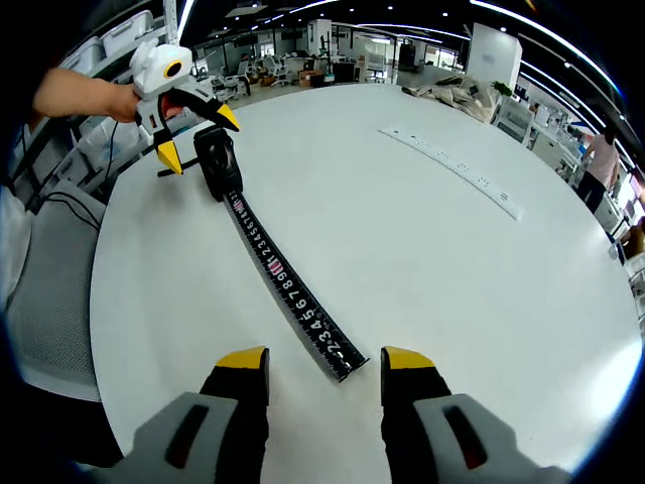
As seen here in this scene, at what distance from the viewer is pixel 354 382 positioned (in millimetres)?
130

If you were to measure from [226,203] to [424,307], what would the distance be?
24.3 centimetres

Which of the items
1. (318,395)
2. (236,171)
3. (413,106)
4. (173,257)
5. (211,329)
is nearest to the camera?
(318,395)

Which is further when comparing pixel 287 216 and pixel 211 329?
pixel 287 216

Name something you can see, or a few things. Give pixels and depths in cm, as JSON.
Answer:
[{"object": "blade", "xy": [277, 267], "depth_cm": 17.5}, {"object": "case", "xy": [217, 161], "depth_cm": 20.7}]

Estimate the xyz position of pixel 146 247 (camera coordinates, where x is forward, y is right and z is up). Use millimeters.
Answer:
(205, -234, 2)

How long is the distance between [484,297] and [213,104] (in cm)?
40.1

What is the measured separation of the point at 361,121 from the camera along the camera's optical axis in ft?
1.294

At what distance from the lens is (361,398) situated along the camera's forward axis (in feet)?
0.402

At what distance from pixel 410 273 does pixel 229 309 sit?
16.2 cm

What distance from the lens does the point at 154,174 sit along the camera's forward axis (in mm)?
319

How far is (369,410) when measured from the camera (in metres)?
0.117

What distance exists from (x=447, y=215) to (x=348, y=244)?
133mm

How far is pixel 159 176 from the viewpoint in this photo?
310mm

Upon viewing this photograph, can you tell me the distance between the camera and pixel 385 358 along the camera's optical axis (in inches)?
3.63

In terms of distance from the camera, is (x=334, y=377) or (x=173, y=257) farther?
(x=173, y=257)

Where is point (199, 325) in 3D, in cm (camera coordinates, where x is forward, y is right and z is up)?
(15.4, -11.1, -6.6)

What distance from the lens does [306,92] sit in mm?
593
